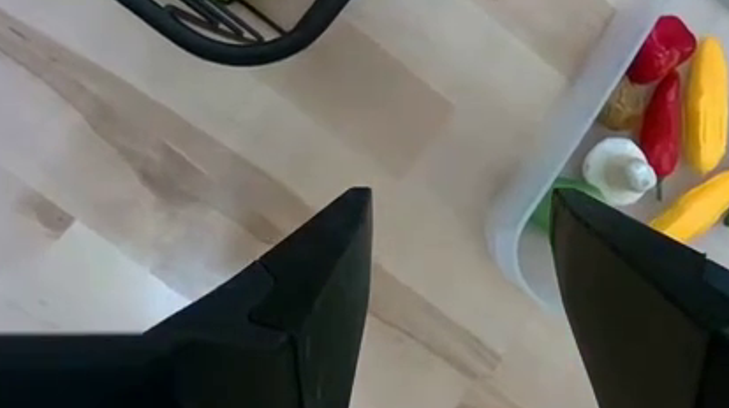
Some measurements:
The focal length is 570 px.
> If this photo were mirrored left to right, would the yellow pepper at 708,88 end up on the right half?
no
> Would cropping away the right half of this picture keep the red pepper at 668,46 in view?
no
